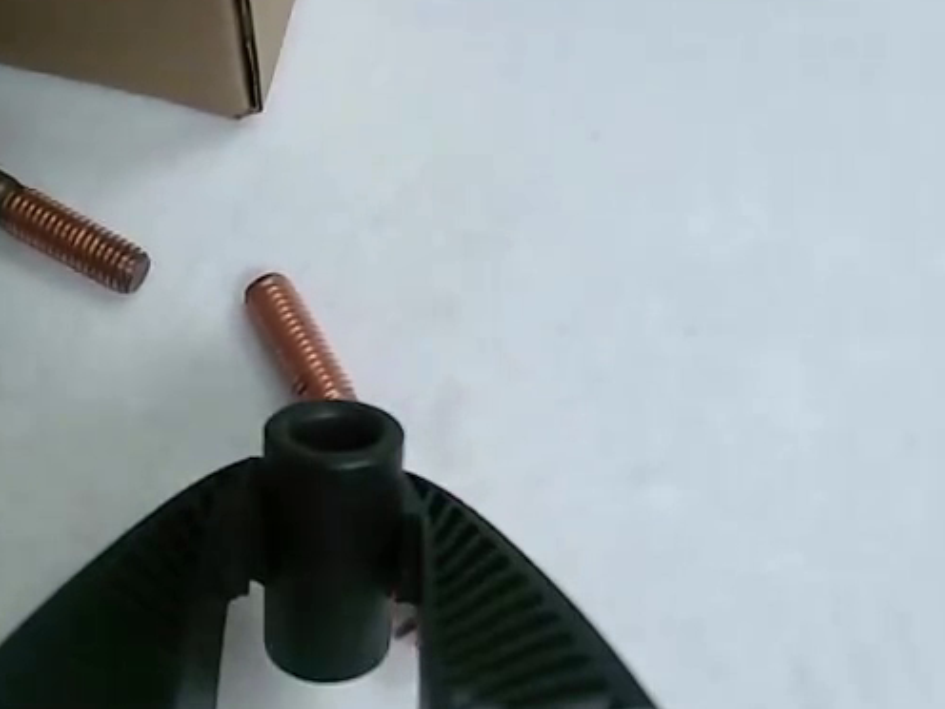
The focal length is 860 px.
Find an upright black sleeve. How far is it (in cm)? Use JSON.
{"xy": [332, 464], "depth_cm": 11.5}
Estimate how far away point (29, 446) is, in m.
0.157
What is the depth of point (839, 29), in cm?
18.2
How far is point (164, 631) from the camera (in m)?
0.094
